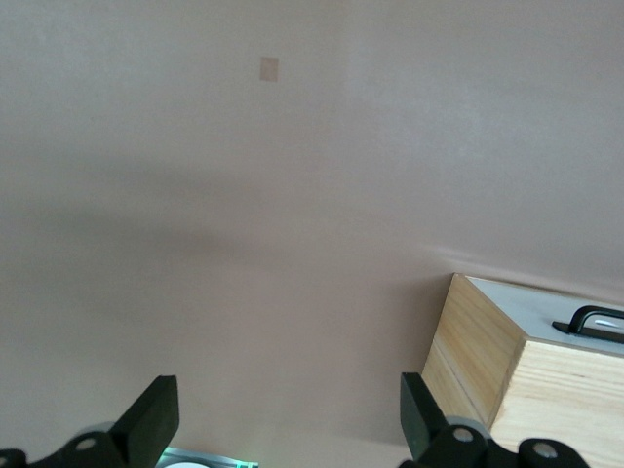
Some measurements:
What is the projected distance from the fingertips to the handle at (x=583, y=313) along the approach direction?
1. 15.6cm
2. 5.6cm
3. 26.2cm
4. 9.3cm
3.
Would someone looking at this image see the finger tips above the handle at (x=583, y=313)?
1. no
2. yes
1.
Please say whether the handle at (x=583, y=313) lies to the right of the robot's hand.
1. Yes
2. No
1.
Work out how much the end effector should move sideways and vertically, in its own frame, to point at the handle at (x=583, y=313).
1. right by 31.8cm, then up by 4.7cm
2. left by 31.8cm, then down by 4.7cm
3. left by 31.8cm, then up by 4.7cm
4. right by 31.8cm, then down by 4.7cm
4.
